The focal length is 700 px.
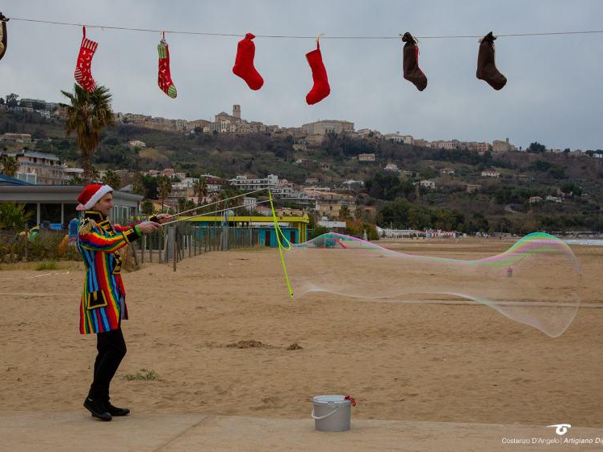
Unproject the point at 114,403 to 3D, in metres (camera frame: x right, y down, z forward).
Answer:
(-1.88, 1.79, 6.99)

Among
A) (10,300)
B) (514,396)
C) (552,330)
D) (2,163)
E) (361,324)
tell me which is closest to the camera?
(514,396)

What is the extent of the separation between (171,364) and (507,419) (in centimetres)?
440

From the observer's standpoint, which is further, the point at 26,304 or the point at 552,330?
the point at 26,304

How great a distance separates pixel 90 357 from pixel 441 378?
4.71 m

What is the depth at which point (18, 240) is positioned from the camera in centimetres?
2764

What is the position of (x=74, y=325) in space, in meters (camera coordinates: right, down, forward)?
(-4.06, 1.78, 12.41)

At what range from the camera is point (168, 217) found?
260 inches

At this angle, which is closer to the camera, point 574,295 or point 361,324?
point 361,324

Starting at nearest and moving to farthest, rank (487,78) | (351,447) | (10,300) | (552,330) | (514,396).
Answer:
(351,447)
(514,396)
(552,330)
(487,78)
(10,300)

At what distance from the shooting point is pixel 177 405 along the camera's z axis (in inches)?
275

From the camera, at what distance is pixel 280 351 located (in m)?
10.1

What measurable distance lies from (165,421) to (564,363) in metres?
5.81

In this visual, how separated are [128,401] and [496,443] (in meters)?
3.75

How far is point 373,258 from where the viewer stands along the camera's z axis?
10.5 metres

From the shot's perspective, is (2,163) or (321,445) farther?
(2,163)

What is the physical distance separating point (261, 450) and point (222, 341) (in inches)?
240

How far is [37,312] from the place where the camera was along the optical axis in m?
14.0

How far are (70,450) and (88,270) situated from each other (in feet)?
6.10

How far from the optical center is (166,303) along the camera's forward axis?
15827mm

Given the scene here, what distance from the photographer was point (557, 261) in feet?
29.0

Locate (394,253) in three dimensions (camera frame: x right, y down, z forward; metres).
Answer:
(1.33, 0.40, 10.05)

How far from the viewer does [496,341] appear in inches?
441
